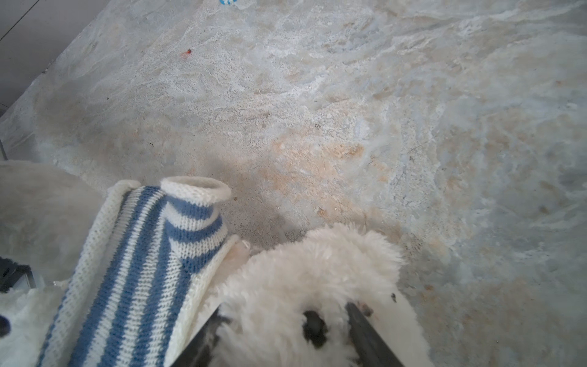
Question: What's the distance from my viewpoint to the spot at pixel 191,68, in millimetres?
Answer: 284 mm

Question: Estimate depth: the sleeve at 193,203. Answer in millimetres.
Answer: 115 mm

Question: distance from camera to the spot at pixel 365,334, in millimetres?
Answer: 70 mm

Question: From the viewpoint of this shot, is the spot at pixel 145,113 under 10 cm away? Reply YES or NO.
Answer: NO

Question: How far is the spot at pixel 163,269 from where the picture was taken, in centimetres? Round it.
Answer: 11 cm

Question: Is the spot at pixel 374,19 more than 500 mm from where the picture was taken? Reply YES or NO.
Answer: NO

